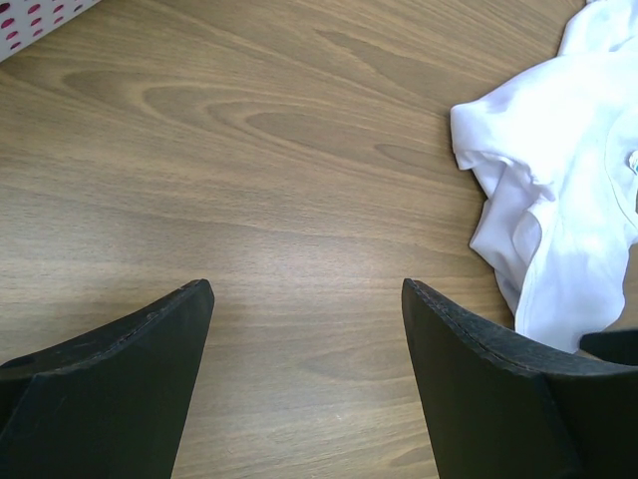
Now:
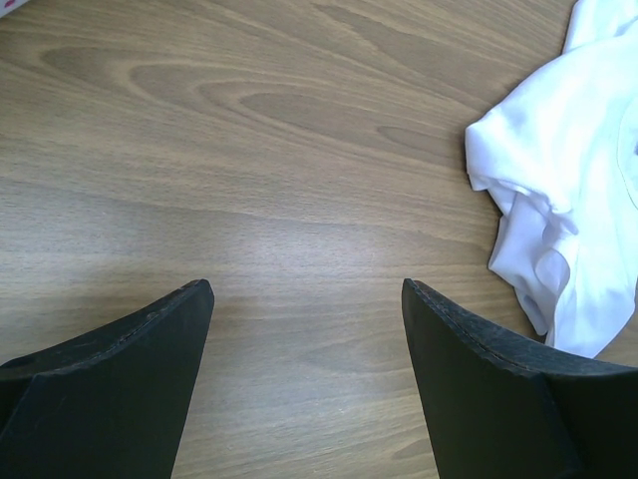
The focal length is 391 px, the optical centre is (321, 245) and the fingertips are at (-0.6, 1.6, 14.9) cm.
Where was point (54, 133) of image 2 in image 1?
[72, 149]
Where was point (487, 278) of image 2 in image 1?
[481, 291]
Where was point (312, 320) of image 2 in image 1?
[311, 329]
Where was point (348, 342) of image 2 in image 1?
[346, 351]
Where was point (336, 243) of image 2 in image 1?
[335, 255]
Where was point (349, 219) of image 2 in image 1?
[348, 231]
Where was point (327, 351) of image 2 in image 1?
[326, 359]
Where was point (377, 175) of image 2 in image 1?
[375, 190]
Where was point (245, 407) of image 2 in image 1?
[246, 412]
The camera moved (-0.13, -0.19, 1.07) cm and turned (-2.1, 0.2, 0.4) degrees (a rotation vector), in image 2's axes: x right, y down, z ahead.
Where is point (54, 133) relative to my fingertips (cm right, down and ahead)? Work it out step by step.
Match in image 1: (72, 149)
Lens distortion: small
Without the rotation = (72, 149) rotated by (2.1, -0.2, -0.4) degrees = (67, 135)
Shift in x = 67 - 54 = 13 px
Pixels from centre = 67 - 321 = -254 px
Depth = (focal length · move right - pixels from centre · move ahead) / shift = (391 · (-0.13) - (-254) · 1.07) / 13 = (-50.83 - (-271.78)) / 13 = 220.95 / 13 = 17.0 cm
Right of the camera ≈ -11.8 cm
Down from the camera ≈ -4.9 cm
From the fingertips = (right, down, depth) - fingertips = (-11.8, -4.9, 17.0) - (-0.6, 1.6, 14.9) = (-11.2, -6.5, 2.1) cm
Between the fingers? no
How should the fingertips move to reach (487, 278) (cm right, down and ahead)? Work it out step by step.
Match in image 1: (481, 291)
Lens distortion: small
Without the rotation = (481, 291) rotated by (2.1, -0.2, -0.4) degrees = (479, 275)
Shift in x = 479 - 487 = -8 px, too small to triangulate
Estimated depth ≈ 30.5 cm
Right of the camera = (x - centre x) · depth / focal length = (487 - 321) · 30.5 / 391 = 12.9 cm
Down from the camera = (y - centre y) · depth / focal length = (278 - 245) · 30.5 / 391 = 2.6 cm
From the fingertips = (right, down, depth) - fingertips = (12.9, 2.6, 30.5) - (-0.6, 1.6, 14.9) = (13.5, 1.0, 15.6) cm
Between the fingers? no
